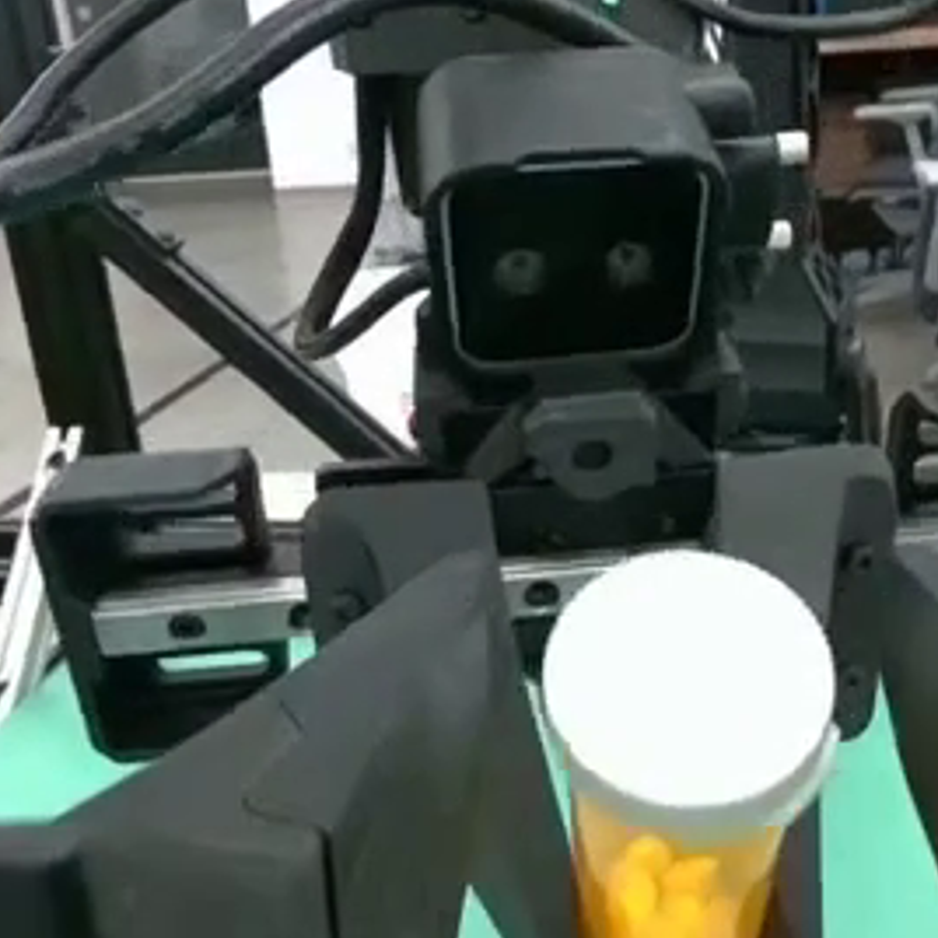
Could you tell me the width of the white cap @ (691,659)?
Something like 0.026m.
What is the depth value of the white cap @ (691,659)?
Close to 0.102m.
